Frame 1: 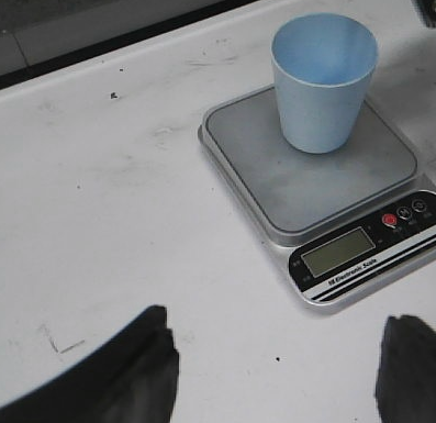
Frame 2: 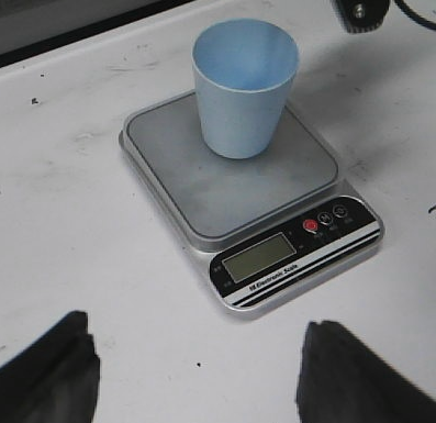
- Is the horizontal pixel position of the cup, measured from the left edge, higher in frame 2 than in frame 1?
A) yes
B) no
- B
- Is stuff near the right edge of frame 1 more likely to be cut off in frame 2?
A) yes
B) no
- B
